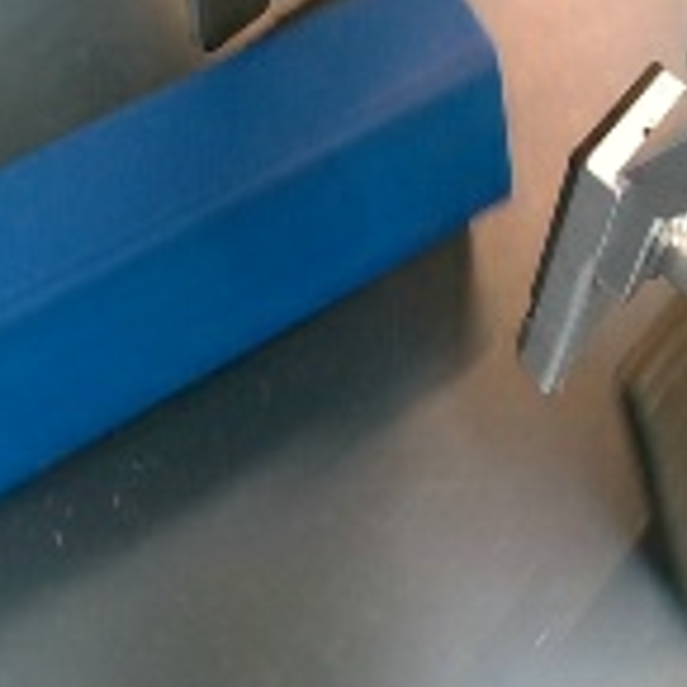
The depth of the spot at pixel (x=277, y=262) is 5.8 in.
The spot at pixel (x=528, y=684) appears at a camera distance of 5.9 in.
The distance from the camera to the spot at pixel (x=471, y=130) is 6.1 in.
The spot at pixel (x=533, y=338) sits 5.6 in from the camera.
The depth of the spot at pixel (x=281, y=660) is 6.0 in.
The distance from the camera to the spot at pixel (x=187, y=551) is 6.3 in.
The distance separating the spot at pixel (x=305, y=144) and the spot at pixel (x=528, y=684) is roughly 3.6 in.
